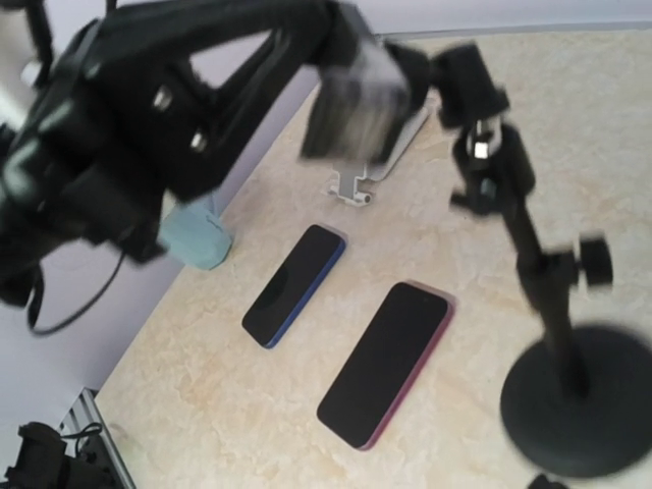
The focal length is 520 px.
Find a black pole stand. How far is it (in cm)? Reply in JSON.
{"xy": [576, 399], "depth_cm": 30.8}
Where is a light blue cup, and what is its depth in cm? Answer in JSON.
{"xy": [194, 234], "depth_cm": 66.1}
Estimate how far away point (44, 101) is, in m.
0.157
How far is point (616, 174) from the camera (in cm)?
39.8
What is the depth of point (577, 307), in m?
0.362
